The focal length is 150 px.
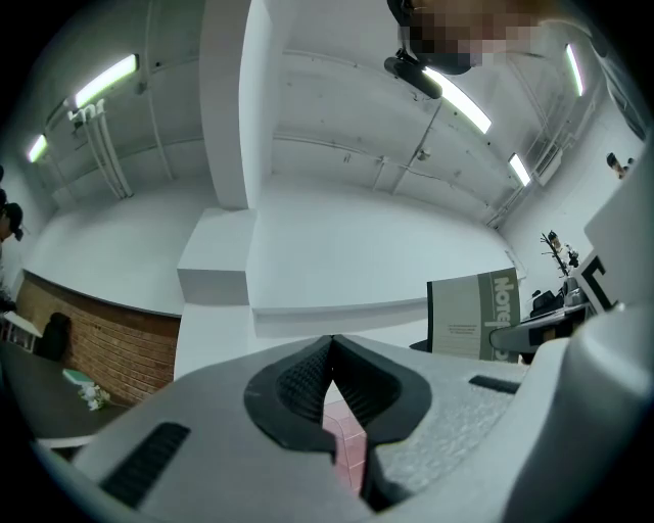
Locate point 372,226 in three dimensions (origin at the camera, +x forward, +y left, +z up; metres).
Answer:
(1.554, -0.466, 0.335)

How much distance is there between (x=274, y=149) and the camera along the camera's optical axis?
1558 millimetres

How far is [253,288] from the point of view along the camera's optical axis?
88.5 centimetres

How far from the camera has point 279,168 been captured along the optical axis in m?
1.761

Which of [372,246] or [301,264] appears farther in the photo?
[372,246]

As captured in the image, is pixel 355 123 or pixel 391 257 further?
pixel 355 123

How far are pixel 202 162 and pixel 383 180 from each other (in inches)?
97.45

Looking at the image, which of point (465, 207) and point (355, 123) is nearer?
point (355, 123)

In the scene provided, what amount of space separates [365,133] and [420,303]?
2148 mm

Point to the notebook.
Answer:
(476, 317)

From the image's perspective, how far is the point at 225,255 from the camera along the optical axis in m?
0.786

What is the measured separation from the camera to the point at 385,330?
1.091 meters

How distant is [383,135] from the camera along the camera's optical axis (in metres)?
1.692

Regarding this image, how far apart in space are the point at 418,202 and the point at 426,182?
35.7cm

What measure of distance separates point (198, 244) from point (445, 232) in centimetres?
277.8

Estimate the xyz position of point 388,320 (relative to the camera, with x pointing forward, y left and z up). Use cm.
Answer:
(114.6, -49.2, -50.0)

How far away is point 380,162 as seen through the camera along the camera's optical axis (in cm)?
174.7

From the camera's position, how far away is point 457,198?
2.310 metres
